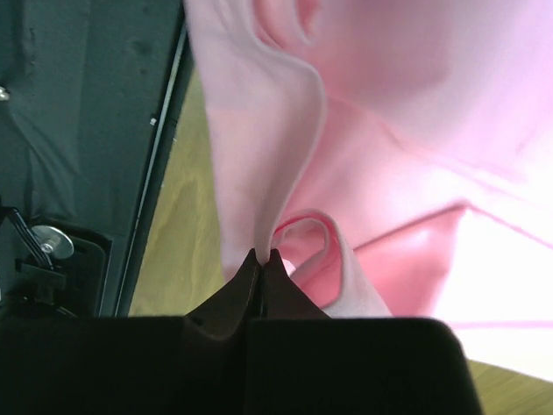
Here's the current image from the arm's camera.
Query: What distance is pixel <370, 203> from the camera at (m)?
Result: 0.216 meters
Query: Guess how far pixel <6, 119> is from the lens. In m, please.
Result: 0.183 meters
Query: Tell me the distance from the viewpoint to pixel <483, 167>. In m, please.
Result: 0.196 meters
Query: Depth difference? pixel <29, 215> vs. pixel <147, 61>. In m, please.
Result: 0.057 meters
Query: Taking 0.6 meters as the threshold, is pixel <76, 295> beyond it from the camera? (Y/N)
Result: N
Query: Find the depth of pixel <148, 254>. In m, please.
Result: 0.240 meters
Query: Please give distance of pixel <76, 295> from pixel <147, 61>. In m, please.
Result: 0.191 meters
